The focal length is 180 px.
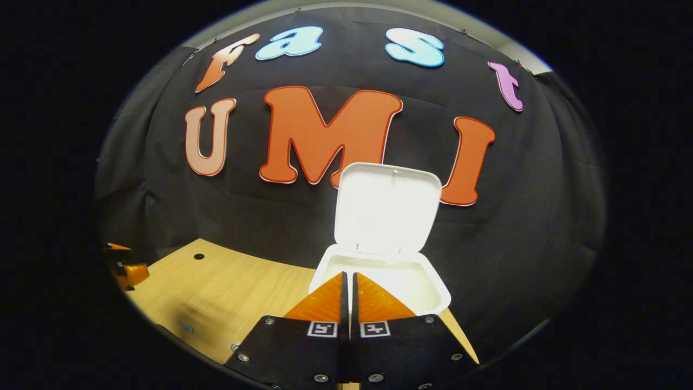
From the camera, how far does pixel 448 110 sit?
34.9 centimetres

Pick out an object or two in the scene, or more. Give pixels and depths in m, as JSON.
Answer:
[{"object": "raised lid", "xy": [385, 208], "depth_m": 0.316}, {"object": "bin", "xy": [436, 297], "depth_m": 0.200}]

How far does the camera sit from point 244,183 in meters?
0.476

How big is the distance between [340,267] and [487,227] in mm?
556

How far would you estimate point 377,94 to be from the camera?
0.348 meters

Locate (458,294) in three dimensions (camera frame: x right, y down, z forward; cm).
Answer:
(47.4, 46.1, 53.0)

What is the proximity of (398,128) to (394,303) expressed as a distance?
0.413 metres

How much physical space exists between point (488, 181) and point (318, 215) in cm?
55.4

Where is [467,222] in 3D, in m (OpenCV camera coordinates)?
(0.403, 0.085, 0.485)

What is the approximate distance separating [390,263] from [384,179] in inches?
7.53

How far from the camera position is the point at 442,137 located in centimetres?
38.3

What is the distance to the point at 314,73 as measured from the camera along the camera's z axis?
1.086 feet

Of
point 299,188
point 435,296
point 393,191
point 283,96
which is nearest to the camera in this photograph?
point 435,296

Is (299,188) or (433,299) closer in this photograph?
(433,299)

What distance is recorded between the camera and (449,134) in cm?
37.7

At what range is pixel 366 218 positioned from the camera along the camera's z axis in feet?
1.063

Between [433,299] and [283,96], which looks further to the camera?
[283,96]

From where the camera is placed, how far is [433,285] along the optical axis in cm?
22.5
